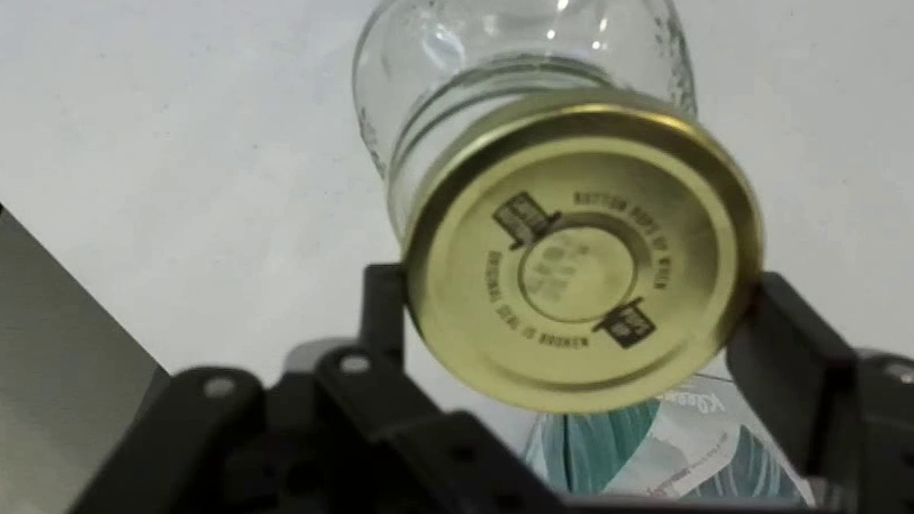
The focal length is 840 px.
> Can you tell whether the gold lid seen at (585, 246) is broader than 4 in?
no
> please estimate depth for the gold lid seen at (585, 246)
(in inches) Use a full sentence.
The distance between the lens and the gold lid seen at (585, 246) is 6.1 in.
